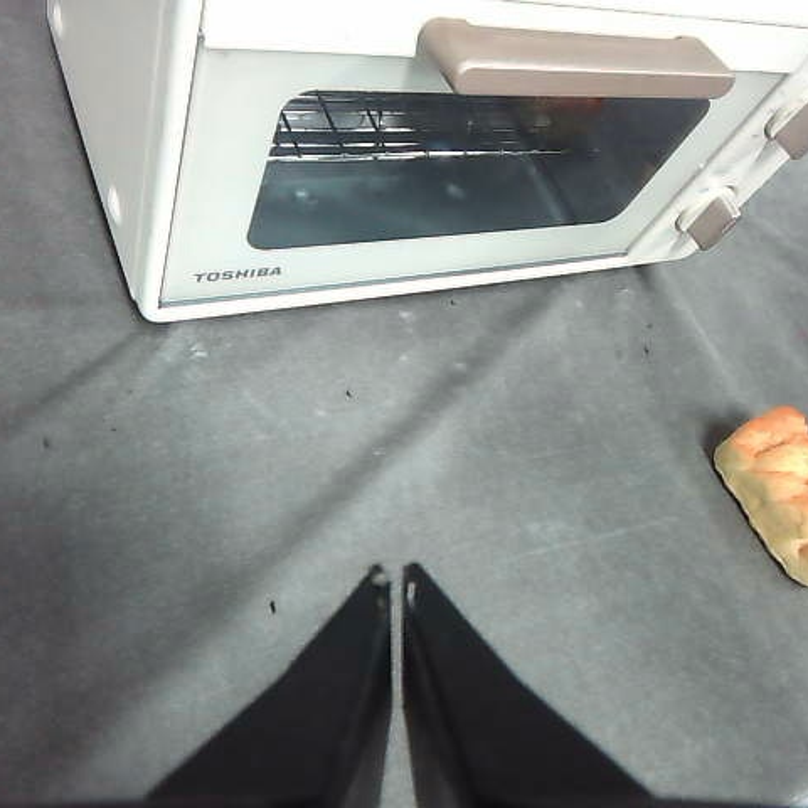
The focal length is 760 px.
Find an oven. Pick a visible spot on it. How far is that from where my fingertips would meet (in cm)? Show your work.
Where the fingertips would meet: at (397, 559), depth ≈ 13.3 cm
Oven: at (182, 170), depth ≈ 27.3 cm
Forward = object depth − fingertip depth = 27.3 − 13.3 = 14.0 cm
Right of the fingertips ≈ -7.7 cm
Down from the fingertips ≈ -11.0 cm
Total distance = √(forward² + right² + down²) = √(14.0² + (-7.7)² + (-11.0)²) = 19.4 cm
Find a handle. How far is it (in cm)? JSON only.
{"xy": [579, 63], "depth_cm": 26.9}
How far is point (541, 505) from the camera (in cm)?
40.9
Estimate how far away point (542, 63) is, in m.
0.260
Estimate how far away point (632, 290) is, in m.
0.526
